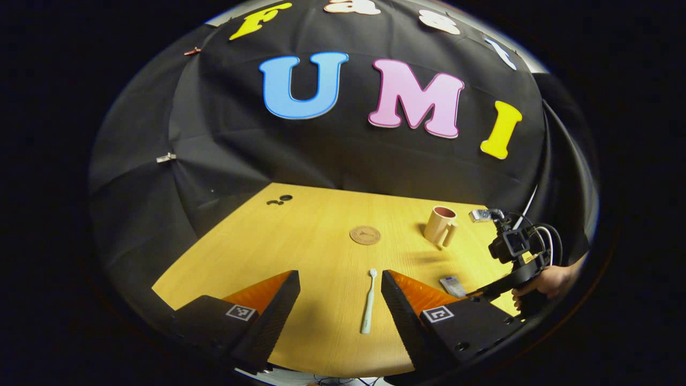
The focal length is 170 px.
How far is the surface at (385, 322) from where the picture was taken (centimeters)?
~22.1 cm

is the surface at (351, 187) closer than 140 cm to the camera
(Y/N)
Y

The surface at (417, 307) nearer to the lens than the surface at (328, 106)? (Y/N)
Y

What's the depth to the surface at (349, 318) (centimeters)?
~23.2 cm

Which is closest to the camera between the surface at (330, 124) and the surface at (300, 194)?
the surface at (330, 124)

How far is it from the surface at (385, 322) over to the surface at (349, 318) (centimeters)?
~6.6 cm

